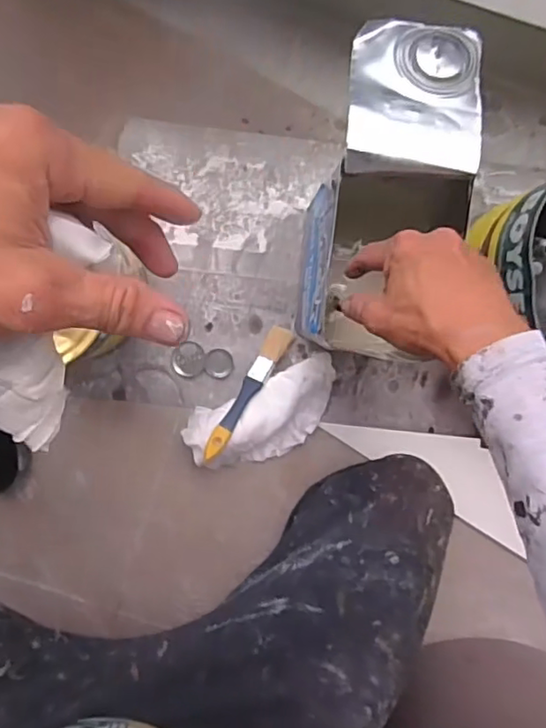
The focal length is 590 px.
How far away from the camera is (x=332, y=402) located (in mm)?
719

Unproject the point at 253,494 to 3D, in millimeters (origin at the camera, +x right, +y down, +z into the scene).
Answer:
(-26, 155, 705)

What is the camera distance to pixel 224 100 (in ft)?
2.22

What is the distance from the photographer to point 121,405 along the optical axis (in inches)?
27.67

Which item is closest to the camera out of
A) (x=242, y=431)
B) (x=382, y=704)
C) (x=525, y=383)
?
(x=525, y=383)

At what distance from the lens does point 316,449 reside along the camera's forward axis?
71.4 cm

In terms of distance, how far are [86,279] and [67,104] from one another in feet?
2.24

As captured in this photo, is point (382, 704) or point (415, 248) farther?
point (382, 704)

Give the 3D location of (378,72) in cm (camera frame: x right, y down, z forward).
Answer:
(7.9, -22.3, 46.1)

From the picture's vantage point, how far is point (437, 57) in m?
0.46

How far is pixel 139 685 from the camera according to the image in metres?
0.44

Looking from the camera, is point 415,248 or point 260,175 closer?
point 415,248

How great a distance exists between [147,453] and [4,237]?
1.821 ft

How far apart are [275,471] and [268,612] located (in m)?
0.23

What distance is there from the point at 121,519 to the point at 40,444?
49.8cm

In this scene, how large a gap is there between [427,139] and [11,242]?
364 millimetres

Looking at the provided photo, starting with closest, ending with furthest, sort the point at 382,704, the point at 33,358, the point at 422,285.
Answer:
the point at 33,358
the point at 422,285
the point at 382,704

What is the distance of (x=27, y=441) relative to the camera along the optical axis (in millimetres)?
250

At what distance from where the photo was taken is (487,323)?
36.5 centimetres

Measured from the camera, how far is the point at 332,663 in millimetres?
496

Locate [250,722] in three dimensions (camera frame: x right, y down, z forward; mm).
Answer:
(-19, 277, 456)

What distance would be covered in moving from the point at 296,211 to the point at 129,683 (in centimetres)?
51.0

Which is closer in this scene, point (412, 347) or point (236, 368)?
point (412, 347)
